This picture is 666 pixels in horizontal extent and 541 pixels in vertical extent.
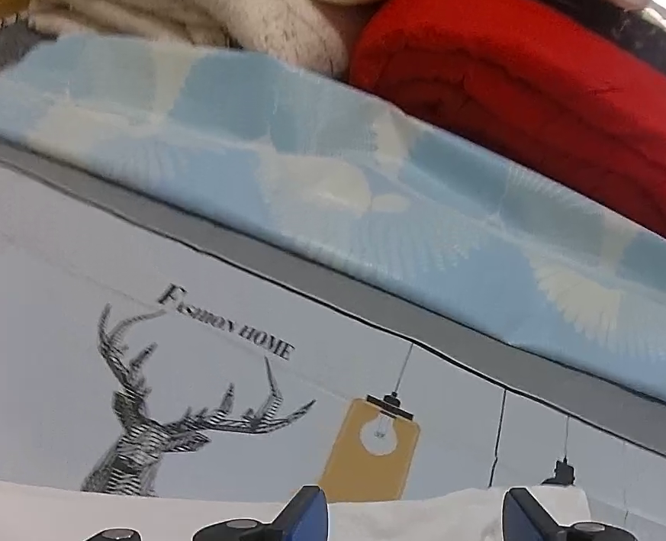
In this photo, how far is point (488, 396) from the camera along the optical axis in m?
0.488

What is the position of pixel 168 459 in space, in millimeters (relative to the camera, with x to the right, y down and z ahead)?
(-118, 127, 373)

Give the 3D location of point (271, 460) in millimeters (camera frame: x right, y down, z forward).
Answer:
(-47, 134, 393)

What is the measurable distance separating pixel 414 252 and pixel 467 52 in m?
0.248

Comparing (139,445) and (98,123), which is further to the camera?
(98,123)

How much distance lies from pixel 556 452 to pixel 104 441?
376 mm

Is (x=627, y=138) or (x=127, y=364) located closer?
(x=127, y=364)

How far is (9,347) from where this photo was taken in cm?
40.5

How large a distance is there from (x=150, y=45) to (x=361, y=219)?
1.256ft

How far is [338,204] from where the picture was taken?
0.600 meters

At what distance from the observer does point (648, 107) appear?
1.941 feet

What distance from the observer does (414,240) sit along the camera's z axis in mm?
595

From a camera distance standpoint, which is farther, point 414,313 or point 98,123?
point 98,123

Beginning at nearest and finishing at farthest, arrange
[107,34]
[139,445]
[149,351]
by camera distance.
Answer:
[139,445] < [149,351] < [107,34]

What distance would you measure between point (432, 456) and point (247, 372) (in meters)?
0.161

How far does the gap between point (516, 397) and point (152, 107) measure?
21.26 inches

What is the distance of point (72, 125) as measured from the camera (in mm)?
620

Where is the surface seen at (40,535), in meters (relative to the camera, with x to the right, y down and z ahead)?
(-0.198, 0.159, 0.306)

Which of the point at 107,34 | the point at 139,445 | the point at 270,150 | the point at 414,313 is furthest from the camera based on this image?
the point at 107,34

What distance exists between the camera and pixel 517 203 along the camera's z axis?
0.662m

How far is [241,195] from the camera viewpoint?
576 millimetres

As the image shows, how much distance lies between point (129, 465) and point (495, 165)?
1.714 feet

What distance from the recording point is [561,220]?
655mm
